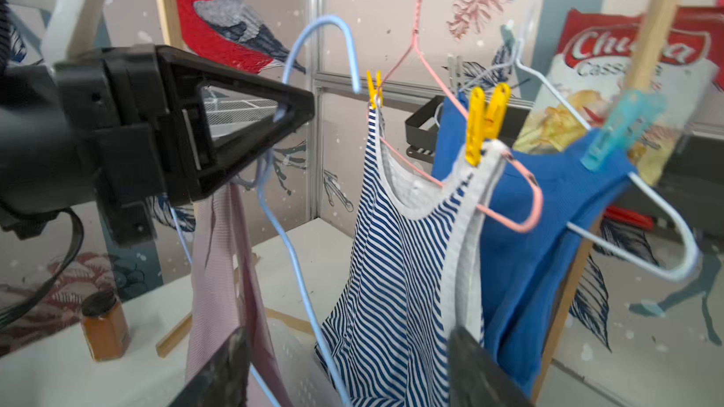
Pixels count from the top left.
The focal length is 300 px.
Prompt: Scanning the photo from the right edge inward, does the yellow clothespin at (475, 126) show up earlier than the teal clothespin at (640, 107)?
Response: no

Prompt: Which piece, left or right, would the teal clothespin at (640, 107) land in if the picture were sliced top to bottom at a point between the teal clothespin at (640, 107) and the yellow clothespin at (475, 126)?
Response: right

